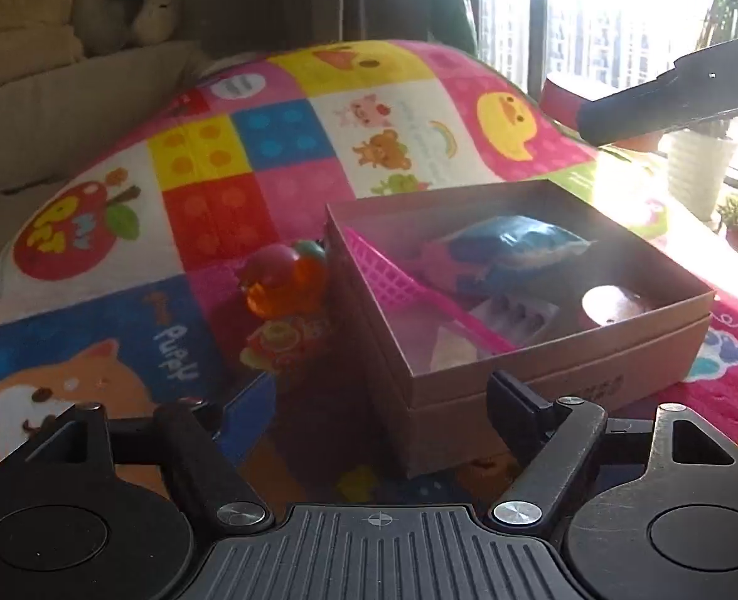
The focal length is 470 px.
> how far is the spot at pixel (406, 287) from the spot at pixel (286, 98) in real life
approx. 0.350 metres
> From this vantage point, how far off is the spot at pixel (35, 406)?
approx. 0.249 metres
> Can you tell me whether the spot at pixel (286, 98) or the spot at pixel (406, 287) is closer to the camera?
the spot at pixel (406, 287)
